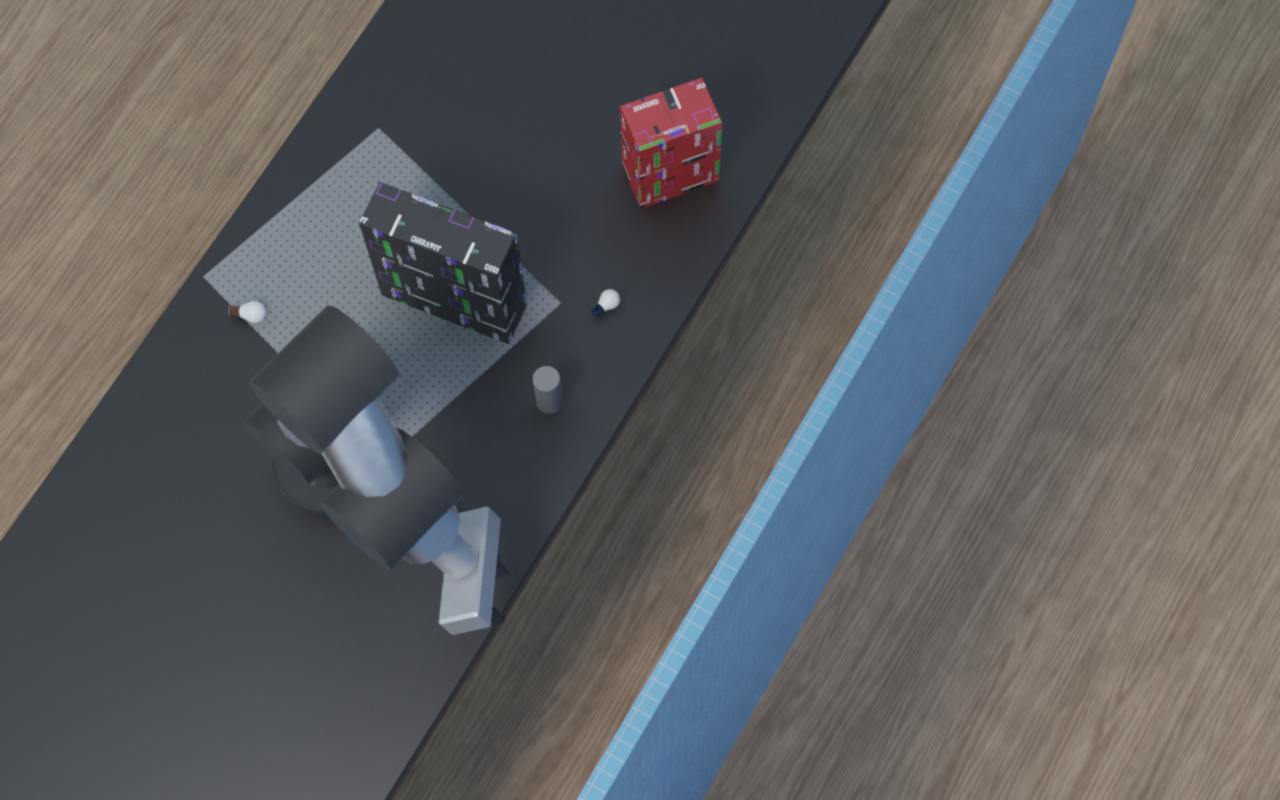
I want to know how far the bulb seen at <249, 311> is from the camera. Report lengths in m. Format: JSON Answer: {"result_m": 2.63}
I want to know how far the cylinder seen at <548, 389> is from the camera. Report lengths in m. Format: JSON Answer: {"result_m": 2.54}
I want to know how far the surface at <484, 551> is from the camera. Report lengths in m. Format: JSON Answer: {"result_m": 2.35}
